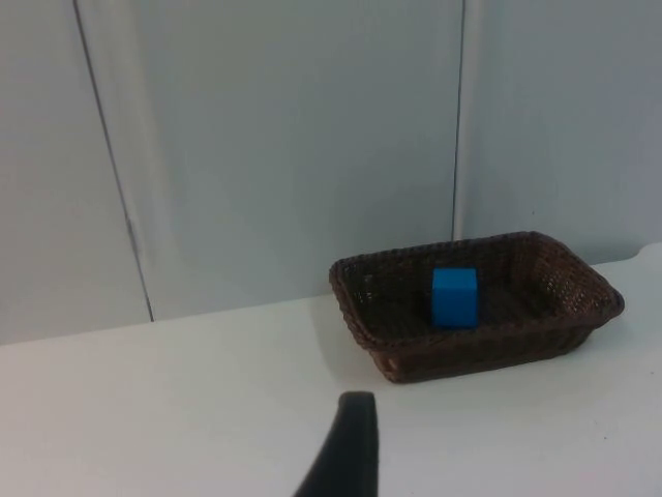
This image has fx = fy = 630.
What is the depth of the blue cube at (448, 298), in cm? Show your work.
Real span: about 4.8 cm
Edges: (432, 298), (477, 298)
Span in the image = 477 - 432 = 45 px
Distance from the camera = focal length * real span / span in the image = 630 * 4.8 / 45 = 67.2 cm
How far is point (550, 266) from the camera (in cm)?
77.9
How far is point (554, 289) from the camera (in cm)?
76.4
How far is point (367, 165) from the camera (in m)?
0.755
